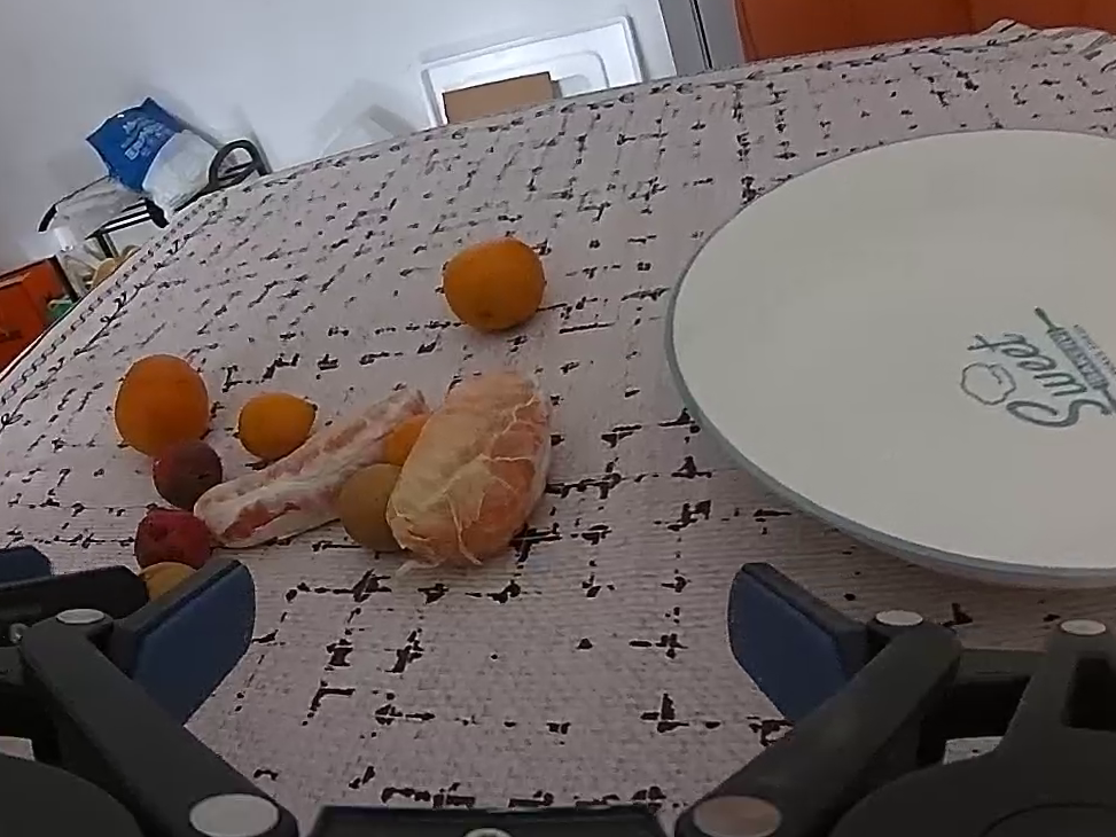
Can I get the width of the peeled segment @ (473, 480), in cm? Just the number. 3.7
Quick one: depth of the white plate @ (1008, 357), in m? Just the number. 0.216
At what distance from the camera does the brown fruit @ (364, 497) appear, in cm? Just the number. 23.7
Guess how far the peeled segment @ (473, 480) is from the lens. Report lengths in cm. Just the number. 22.4
